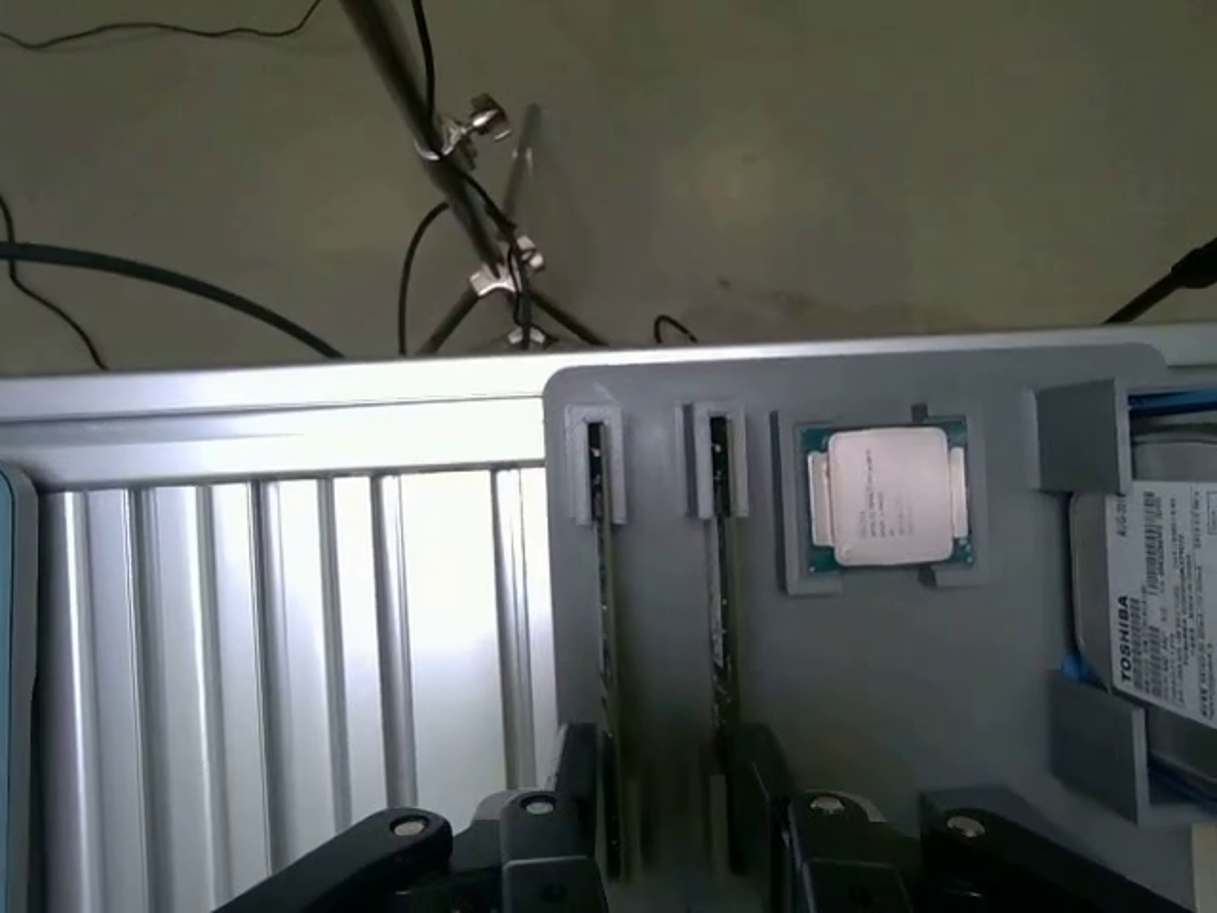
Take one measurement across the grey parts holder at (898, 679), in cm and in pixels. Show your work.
True size ≈ 16.9 cm
Edges: (555, 648), (1068, 625)
Apparent size = √((1068 − 555)² + (648 − 625)²) = 514 px
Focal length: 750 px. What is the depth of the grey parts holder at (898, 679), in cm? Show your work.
Depth = focal length × true size / apparent size = 750 × 16.9 / 514 = 24.7 cm
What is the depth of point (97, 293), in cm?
108.2
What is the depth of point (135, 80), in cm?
109.5
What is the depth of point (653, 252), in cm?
110.6
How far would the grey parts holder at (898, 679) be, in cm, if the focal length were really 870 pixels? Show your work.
Depth = focal length × true size / apparent size = 870 × 16.9 / 514 = 28.6 cm
